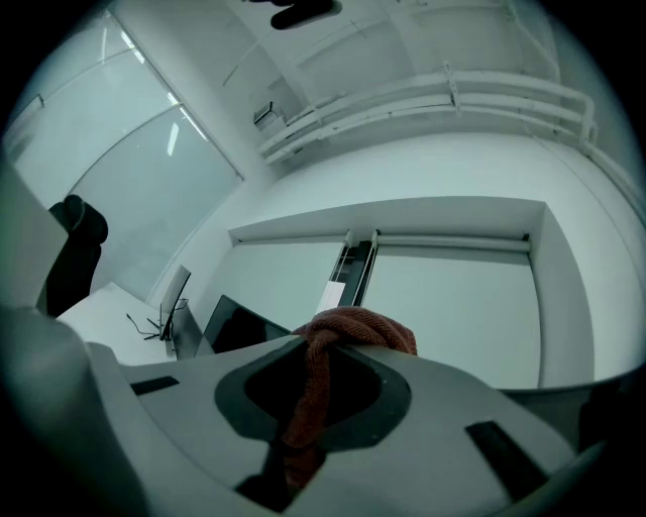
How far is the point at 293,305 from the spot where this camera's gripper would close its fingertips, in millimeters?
600

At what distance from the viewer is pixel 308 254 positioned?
0.84m

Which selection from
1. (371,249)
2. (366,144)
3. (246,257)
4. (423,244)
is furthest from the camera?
(366,144)

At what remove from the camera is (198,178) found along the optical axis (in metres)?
1.13

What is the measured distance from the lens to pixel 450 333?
1.217 ft

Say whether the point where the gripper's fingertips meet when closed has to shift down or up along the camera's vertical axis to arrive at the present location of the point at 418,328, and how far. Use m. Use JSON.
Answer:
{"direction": "down", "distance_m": 0.172}

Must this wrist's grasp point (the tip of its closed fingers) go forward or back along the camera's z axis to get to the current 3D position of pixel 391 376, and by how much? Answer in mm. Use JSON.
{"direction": "back", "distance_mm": 52}

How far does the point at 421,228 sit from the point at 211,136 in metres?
2.00

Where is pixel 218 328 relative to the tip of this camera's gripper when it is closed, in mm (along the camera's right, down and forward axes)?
(-150, 51, 91)

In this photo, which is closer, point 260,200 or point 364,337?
point 364,337

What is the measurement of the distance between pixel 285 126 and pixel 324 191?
1.41 metres

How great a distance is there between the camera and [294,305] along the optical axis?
674 millimetres

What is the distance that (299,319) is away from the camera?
617 millimetres

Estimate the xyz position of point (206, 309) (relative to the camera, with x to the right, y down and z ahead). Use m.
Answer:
(-0.912, 0.385, 1.022)

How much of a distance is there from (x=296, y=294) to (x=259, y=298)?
0.25 meters

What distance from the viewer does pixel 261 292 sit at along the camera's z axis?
0.83m

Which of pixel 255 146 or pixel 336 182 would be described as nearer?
pixel 336 182

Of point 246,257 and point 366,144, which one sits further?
point 366,144

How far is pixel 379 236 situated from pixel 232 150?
181.8 centimetres

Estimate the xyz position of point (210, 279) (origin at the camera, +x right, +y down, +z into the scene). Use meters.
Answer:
(-1.089, 0.178, 1.312)

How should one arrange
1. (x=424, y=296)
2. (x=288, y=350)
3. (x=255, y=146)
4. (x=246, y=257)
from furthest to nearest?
(x=255, y=146) > (x=246, y=257) > (x=424, y=296) > (x=288, y=350)

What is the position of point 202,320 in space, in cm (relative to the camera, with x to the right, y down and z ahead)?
(-91.6, 46.0, 96.3)

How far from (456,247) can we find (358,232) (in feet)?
1.50

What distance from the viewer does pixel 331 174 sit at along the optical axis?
1.04 metres

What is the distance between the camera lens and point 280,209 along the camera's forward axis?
1.04 m

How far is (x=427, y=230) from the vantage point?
57.6 cm

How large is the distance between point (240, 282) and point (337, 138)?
1.87m
